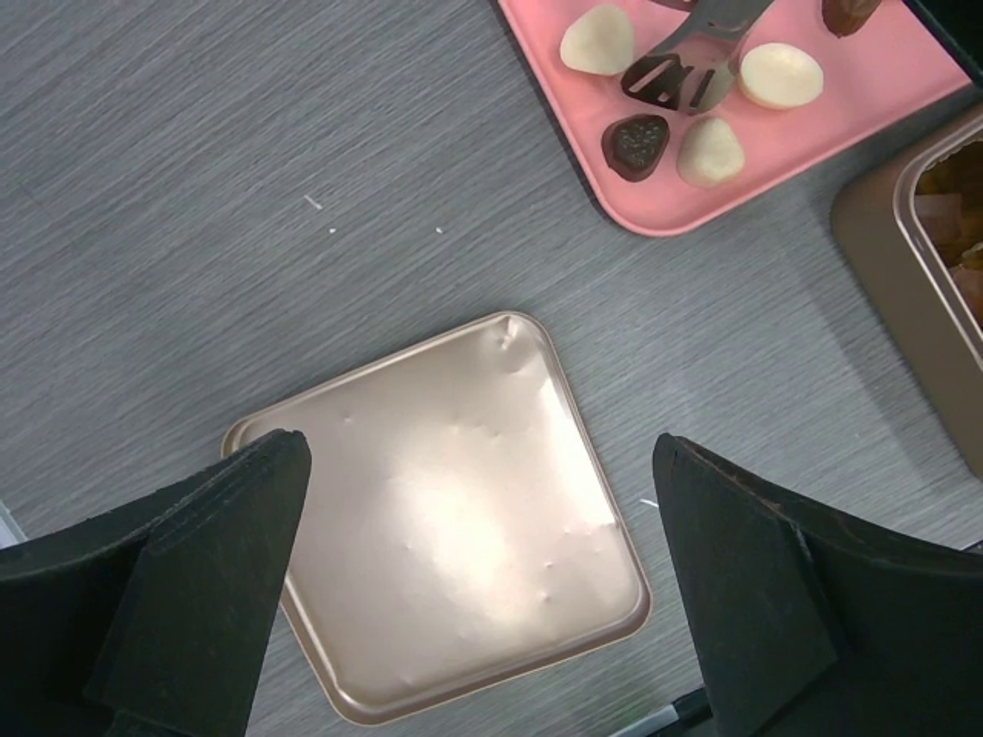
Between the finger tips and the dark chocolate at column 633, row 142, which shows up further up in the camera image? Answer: The dark chocolate at column 633, row 142 is further up in the camera image.
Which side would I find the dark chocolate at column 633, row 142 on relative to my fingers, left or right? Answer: Right!
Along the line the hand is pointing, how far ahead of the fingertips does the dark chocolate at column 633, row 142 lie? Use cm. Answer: About 18.3 centimeters along the axis.
